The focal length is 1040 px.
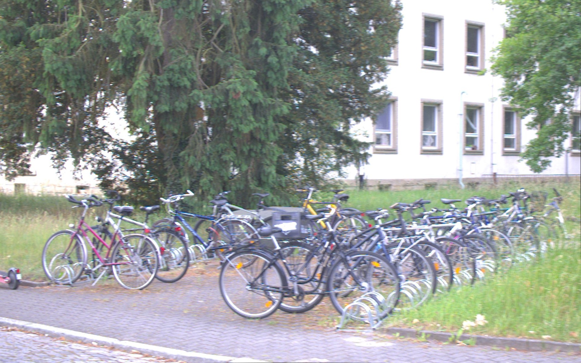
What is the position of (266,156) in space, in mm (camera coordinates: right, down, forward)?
(-415, -401, 19660)

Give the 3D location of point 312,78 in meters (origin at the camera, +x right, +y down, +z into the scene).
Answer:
(0.50, -2.06, 21.51)

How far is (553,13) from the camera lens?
27.8 metres

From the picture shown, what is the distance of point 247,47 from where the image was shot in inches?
815

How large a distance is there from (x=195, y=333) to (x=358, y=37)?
14138mm

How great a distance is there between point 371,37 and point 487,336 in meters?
14.5

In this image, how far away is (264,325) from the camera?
1026 cm

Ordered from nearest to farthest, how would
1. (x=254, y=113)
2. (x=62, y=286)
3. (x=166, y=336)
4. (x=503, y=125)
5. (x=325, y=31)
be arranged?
(x=166, y=336)
(x=62, y=286)
(x=254, y=113)
(x=325, y=31)
(x=503, y=125)

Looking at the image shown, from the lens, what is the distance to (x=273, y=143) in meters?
19.7

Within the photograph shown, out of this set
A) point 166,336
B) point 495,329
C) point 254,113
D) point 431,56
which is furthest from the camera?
point 431,56

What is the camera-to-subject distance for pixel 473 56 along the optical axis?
44.2 m

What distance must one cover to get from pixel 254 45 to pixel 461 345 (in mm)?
12212

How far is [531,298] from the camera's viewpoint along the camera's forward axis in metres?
9.58

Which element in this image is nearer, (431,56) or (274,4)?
(274,4)

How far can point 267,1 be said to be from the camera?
19731mm

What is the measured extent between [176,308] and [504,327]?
13.2 ft

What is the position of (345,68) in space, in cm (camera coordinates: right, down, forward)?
(128, -245, 2335)

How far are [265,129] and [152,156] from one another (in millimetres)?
5478

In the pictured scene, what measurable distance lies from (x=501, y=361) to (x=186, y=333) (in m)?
3.06

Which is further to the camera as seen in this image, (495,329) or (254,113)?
(254,113)

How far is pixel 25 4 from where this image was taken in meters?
19.5

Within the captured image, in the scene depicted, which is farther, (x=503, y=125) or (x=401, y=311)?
(x=503, y=125)

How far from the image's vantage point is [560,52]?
33.5 m
